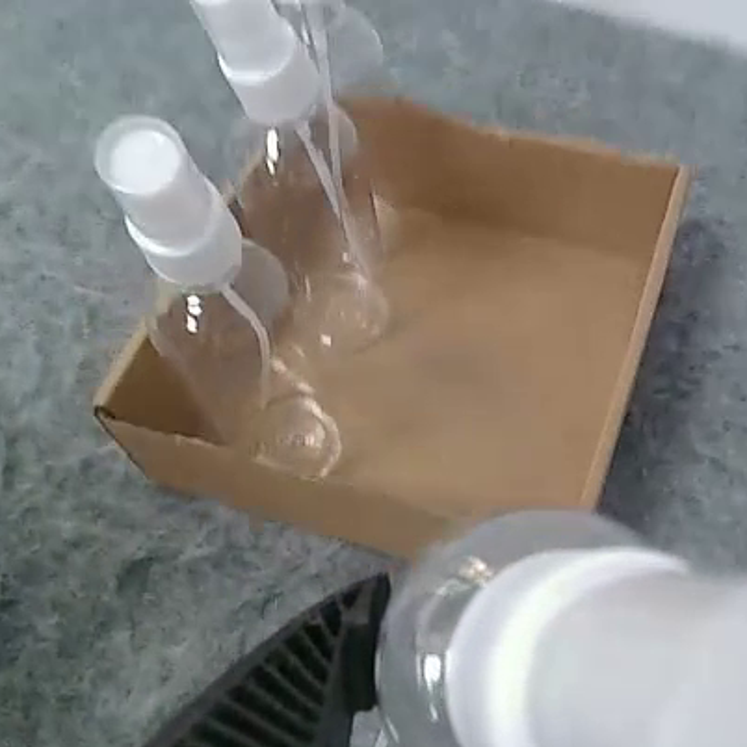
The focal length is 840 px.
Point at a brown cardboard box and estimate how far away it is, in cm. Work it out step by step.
Position in the image: (532, 240)
Edges: (325, 534), (441, 115)
Apparent size = sqrt((441 - 325)^2 + (534 - 115)^2) = 435 px
True size: about 16.1 cm
Distance = focal length * true size / apparent size = 840 * 16.1 / 435 = 31.1 cm
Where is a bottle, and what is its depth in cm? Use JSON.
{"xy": [218, 316], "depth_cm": 21.9}
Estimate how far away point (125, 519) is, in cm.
29.2
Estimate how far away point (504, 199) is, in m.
0.33
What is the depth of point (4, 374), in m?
0.32
